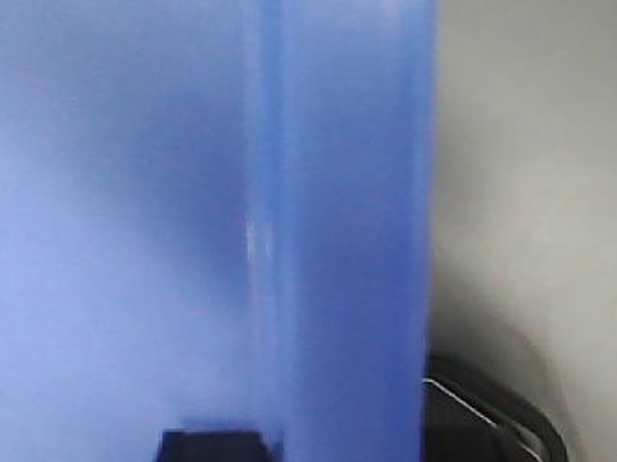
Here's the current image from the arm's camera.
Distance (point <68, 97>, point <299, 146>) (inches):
2.9
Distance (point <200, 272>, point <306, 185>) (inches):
3.5
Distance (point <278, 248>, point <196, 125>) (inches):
2.3
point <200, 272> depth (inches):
6.4
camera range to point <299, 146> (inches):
3.1
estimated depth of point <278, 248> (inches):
3.4
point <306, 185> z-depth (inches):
3.1
